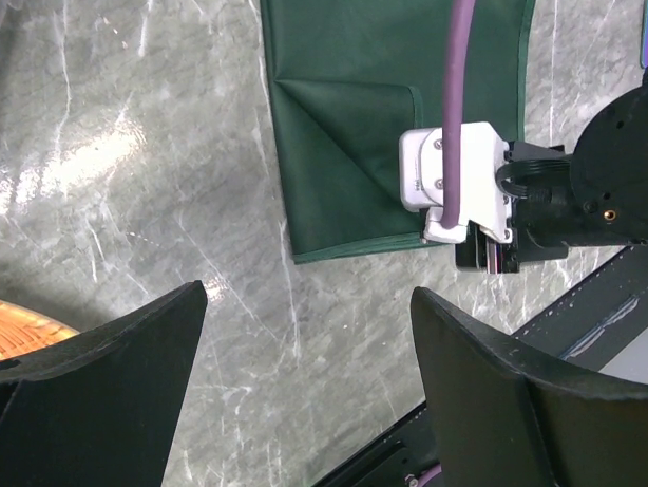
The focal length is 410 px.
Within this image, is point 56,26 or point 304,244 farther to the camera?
point 304,244

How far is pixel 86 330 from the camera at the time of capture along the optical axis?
27.6 cm

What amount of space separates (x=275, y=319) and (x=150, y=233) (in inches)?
4.51

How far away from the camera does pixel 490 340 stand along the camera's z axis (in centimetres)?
9.4

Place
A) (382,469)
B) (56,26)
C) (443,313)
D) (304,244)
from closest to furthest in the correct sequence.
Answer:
(443,313) → (56,26) → (304,244) → (382,469)

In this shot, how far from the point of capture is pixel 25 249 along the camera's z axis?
25.6 centimetres

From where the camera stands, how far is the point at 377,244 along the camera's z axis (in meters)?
0.350

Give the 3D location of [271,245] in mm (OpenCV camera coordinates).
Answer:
(-40, 2, 317)

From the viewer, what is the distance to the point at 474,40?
357mm

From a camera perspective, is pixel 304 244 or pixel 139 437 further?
pixel 304 244

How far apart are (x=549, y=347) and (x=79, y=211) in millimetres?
470

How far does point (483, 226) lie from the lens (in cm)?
22.1

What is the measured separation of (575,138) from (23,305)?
1.646 ft

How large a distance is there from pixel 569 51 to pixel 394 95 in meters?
0.210

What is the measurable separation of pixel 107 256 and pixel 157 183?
0.059m

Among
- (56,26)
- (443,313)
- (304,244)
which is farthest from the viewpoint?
(304,244)

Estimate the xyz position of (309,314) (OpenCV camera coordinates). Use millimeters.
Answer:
(-12, 58, 338)

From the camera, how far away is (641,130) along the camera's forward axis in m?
0.151

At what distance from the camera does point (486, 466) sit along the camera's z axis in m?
0.081

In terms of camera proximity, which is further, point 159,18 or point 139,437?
point 159,18

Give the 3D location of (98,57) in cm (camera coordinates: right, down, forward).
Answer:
(-14.1, -11.6, 25.6)

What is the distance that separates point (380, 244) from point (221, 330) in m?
0.147

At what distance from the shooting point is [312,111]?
31.1 centimetres
